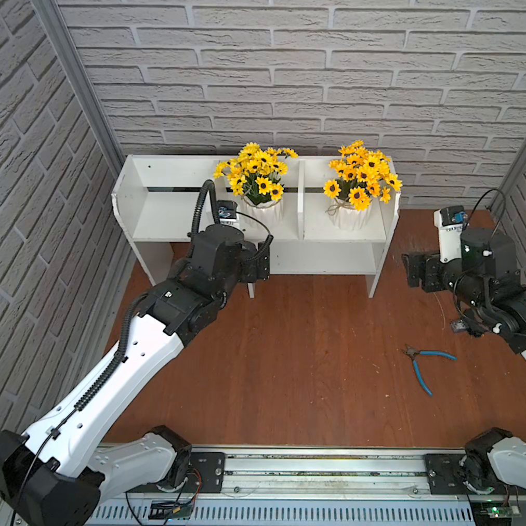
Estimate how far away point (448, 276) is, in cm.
61.6
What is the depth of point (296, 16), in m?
0.836
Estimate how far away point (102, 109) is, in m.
1.006
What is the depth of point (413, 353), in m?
0.917
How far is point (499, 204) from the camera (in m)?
1.230
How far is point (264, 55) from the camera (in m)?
0.907
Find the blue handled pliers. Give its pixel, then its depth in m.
(413, 354), 0.917 m
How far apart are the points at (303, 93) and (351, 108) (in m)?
0.136
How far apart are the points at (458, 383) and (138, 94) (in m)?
1.075
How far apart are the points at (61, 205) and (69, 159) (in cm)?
11.6
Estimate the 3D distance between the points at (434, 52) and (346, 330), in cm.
70.8
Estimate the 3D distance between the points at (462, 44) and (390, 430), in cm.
89.3
